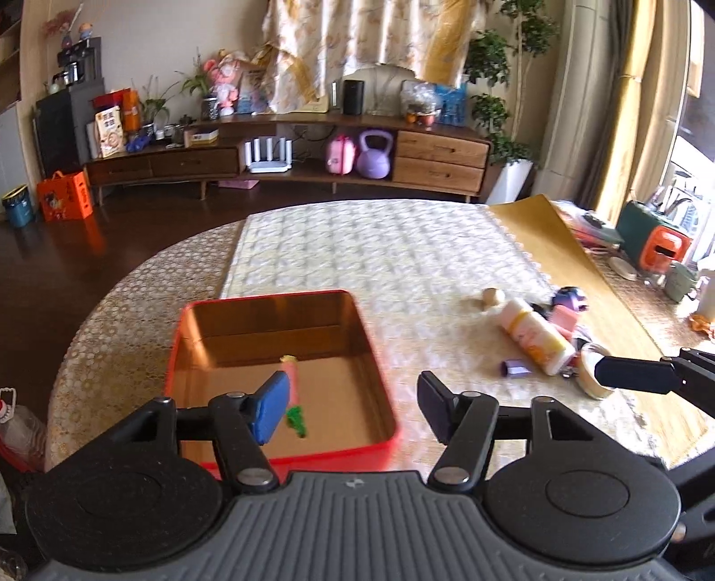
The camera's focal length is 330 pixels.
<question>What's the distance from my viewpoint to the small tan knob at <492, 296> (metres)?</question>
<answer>0.440</answer>
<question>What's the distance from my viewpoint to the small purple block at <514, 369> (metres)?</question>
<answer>0.346</answer>
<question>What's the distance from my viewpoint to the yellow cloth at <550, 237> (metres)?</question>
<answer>0.653</answer>
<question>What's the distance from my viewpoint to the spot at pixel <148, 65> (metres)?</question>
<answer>1.468</answer>
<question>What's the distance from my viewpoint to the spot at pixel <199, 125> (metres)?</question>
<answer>1.540</answer>
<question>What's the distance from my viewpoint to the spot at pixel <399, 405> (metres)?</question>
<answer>0.323</answer>
